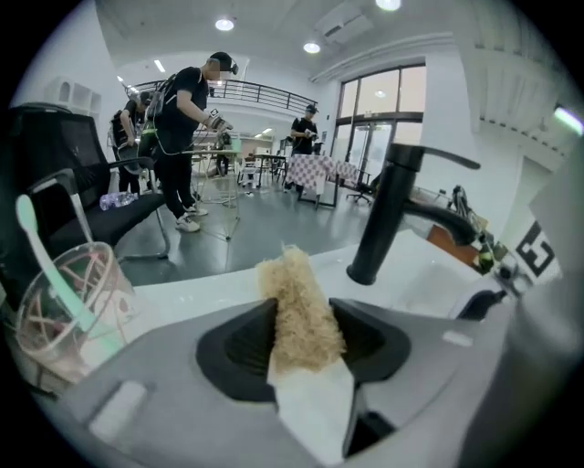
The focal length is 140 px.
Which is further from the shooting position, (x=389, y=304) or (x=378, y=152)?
(x=378, y=152)

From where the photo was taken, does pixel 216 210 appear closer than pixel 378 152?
Yes

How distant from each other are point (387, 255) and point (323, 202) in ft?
7.316

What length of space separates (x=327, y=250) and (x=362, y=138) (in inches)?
191.94

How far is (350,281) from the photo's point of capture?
188 mm

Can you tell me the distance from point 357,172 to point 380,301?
2.344 m

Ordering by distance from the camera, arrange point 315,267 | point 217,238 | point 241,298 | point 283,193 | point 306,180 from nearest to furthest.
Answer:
1. point 241,298
2. point 315,267
3. point 217,238
4. point 306,180
5. point 283,193

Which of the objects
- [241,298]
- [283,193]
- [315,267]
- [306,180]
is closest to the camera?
[241,298]

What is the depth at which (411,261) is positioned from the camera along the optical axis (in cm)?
25.0

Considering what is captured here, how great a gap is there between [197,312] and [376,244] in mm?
218

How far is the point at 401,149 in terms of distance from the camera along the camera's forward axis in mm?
109

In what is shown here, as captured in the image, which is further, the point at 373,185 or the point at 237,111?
the point at 237,111

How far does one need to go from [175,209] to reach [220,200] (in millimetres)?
952

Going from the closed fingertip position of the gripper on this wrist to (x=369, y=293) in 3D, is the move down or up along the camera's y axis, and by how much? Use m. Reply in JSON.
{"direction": "down", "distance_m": 0.034}

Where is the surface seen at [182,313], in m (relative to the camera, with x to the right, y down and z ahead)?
(-0.122, 0.086, 0.105)

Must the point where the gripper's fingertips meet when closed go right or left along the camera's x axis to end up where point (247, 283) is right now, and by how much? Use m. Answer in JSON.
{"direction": "left", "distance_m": 0.074}

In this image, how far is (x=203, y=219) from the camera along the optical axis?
130.4cm

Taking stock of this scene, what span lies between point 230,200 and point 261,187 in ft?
3.798

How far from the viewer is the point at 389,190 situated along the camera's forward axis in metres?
0.132

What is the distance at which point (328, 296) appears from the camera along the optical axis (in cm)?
16.3

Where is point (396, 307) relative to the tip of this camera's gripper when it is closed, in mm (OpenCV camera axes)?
(124, 52, 42)

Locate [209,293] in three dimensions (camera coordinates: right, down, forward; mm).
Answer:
(-105, 73, 136)

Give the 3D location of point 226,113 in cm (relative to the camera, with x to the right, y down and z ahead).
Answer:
(-270.0, -433.9, 381.6)

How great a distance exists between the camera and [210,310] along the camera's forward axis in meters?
0.119

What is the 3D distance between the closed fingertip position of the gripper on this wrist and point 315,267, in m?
0.097

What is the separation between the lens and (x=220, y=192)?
2.278 metres

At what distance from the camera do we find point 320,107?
4865mm
